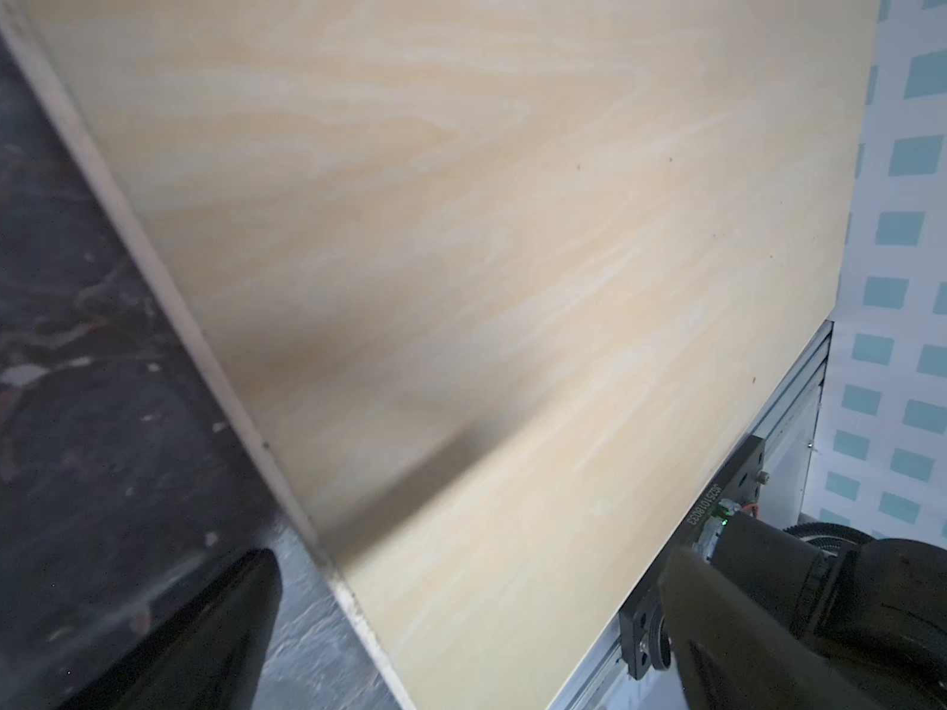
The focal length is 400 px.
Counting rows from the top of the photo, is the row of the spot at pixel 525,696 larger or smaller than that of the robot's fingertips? The row number is larger for the spot at pixel 525,696.
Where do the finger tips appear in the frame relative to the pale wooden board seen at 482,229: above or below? The finger tips appear below the pale wooden board seen at 482,229 in the frame.
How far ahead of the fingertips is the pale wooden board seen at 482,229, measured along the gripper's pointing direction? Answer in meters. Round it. That'd be 0.05 m.
